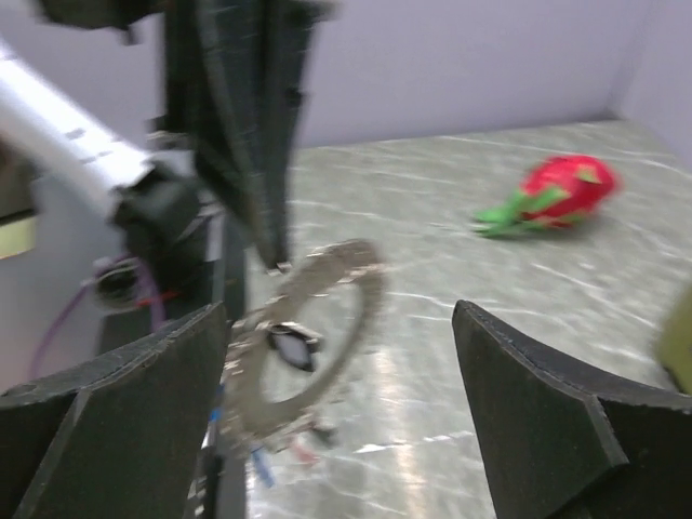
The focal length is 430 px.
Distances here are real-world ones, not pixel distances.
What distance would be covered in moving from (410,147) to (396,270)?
0.28m

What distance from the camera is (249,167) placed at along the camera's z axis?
0.620 ft

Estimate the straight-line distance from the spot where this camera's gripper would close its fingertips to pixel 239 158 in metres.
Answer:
0.09

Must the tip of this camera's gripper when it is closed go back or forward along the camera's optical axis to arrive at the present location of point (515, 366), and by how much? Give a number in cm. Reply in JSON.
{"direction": "back", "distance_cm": 5.5}

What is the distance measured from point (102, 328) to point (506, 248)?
51.0 cm

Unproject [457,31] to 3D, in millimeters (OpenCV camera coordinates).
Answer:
(163, -354, 662)

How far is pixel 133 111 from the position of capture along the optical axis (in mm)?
677

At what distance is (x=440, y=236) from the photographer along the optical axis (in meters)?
0.58

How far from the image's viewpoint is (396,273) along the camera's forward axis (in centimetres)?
54.1

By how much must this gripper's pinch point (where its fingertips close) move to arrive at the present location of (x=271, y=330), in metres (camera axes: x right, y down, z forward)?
(-0.036, 0.018, 0.063)

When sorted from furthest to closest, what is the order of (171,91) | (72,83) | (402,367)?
(72,83) > (402,367) > (171,91)

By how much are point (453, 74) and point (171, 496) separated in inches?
29.22

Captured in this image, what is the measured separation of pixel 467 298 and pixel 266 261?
0.36 m

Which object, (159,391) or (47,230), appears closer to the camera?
(159,391)

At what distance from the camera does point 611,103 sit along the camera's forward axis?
812 mm

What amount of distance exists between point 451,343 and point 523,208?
21.7 cm

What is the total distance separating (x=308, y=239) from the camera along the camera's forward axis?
1.916 ft

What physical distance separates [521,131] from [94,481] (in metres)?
0.81

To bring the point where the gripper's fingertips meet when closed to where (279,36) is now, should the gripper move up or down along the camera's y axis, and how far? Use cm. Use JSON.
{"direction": "up", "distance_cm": 11.4}

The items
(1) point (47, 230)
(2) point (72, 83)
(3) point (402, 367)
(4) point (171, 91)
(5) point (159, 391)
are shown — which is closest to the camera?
(5) point (159, 391)

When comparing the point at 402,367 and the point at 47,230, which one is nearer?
the point at 402,367

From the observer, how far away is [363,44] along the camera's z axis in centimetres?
65.2

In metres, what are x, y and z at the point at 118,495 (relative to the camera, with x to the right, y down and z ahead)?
(-0.046, 0.047, 0.083)

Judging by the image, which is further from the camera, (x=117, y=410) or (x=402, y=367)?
(x=402, y=367)

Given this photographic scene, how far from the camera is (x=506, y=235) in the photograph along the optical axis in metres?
0.59

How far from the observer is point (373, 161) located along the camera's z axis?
702mm

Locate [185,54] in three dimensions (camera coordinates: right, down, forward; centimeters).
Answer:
(-7.5, -9.1, 18.9)
